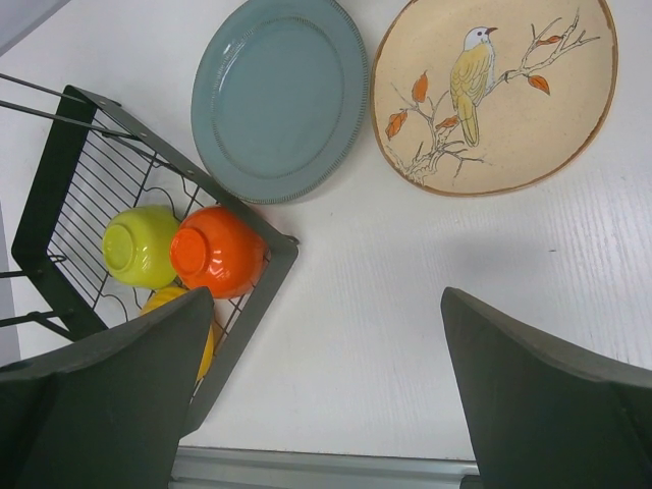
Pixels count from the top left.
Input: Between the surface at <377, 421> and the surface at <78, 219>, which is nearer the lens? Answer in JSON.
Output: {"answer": "surface at <377, 421>"}
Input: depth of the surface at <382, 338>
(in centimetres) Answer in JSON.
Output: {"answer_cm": 40.9}
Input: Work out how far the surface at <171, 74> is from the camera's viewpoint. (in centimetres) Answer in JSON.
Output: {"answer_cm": 53.3}
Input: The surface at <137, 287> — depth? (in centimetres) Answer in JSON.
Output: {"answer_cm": 54.6}
